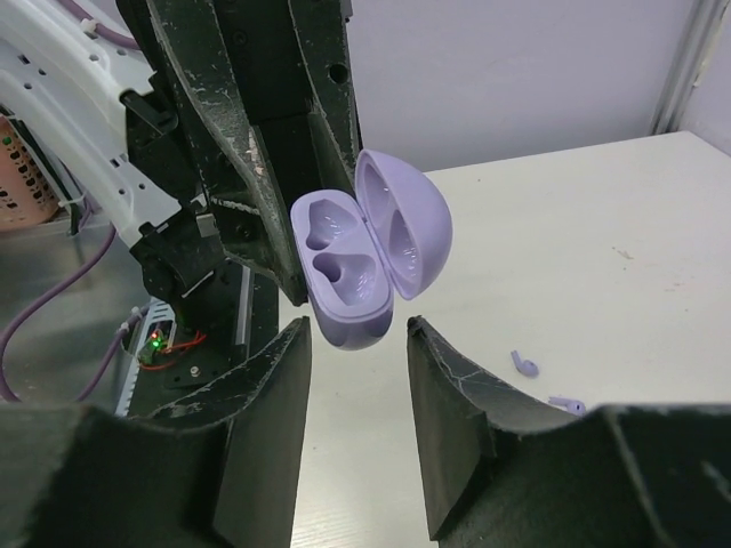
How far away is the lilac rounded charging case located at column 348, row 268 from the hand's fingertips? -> 3.4 cm.
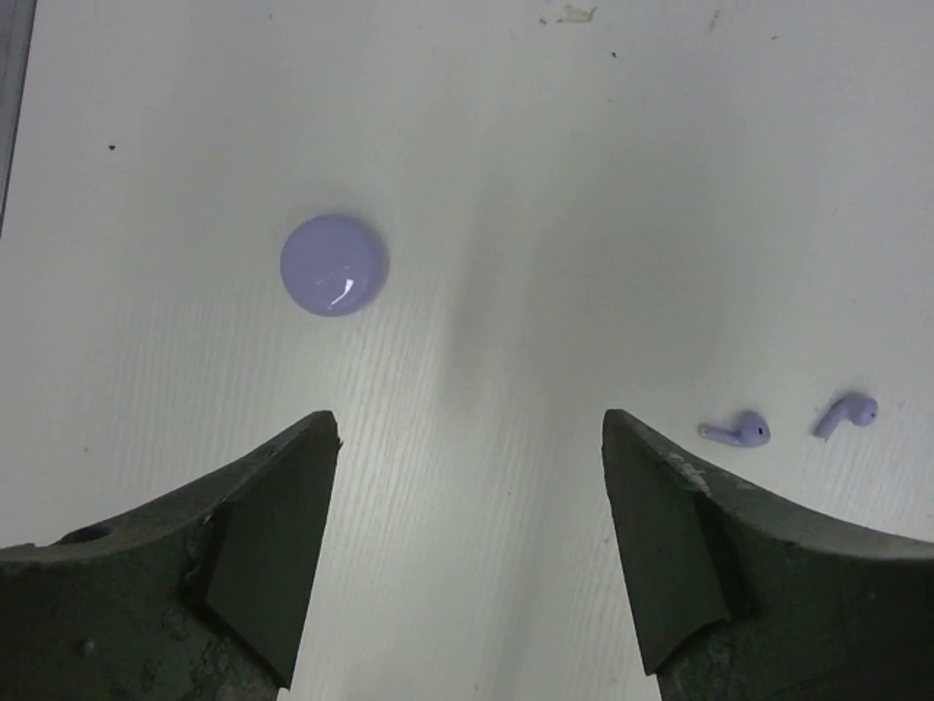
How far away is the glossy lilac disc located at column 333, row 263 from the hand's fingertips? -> 15.4 cm.
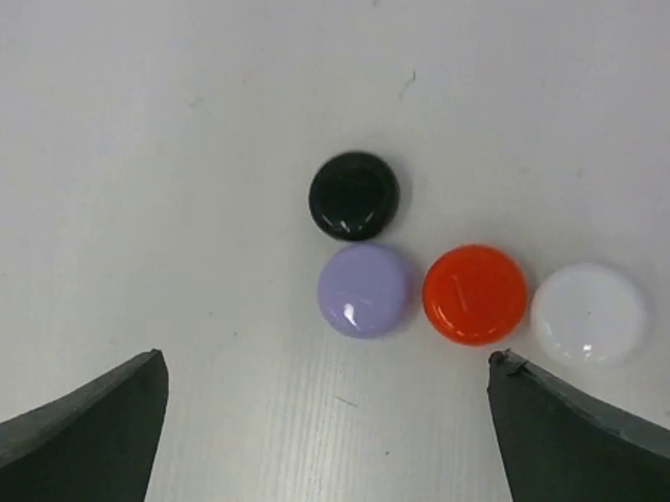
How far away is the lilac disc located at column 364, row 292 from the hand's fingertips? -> 15.0 cm.
